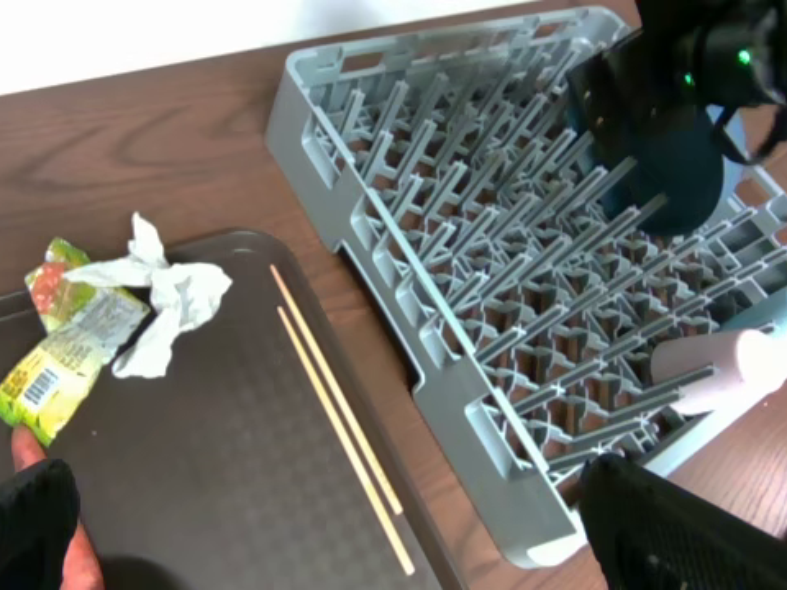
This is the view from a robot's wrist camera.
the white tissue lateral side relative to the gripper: Left
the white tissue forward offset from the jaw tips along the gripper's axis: 0.29 meters
